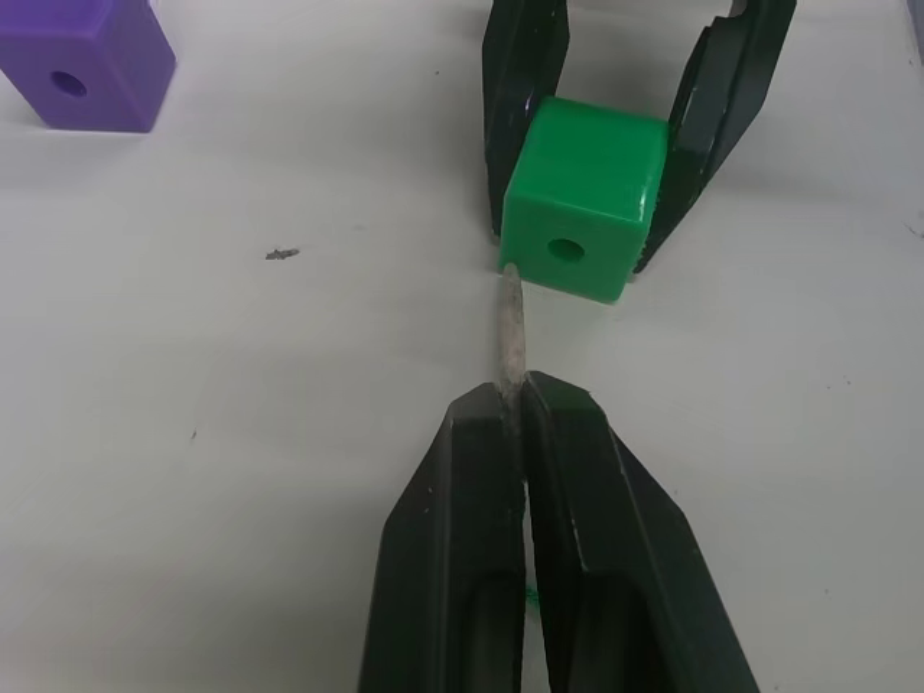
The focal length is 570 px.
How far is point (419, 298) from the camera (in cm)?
12.7
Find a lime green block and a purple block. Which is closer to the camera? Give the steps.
Lime green block: at (582, 194), depth ~ 10.8 cm
Purple block: at (91, 64), depth ~ 13.5 cm
Compare the depths: 10.8 < 13.5
Closer to the camera: lime green block
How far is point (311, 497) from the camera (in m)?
0.108
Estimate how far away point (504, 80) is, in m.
0.119
